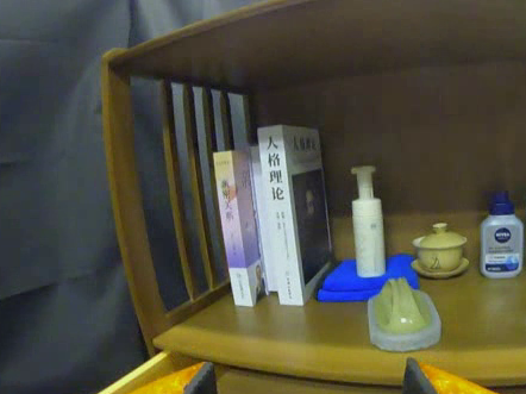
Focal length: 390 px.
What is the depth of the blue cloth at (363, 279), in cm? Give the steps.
Actual span ≈ 13.3 cm
Endpoints: (321, 284), (417, 273)
Span in pixels = sqrt((417 - 321)^2 + (284 - 273)^2) = 97 px
Distance = focal length * actual span / span in pixels = 390 * 13.3 / 97 = 53.5 cm
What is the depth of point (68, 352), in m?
0.751
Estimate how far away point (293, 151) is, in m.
0.501
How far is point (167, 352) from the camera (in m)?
0.401
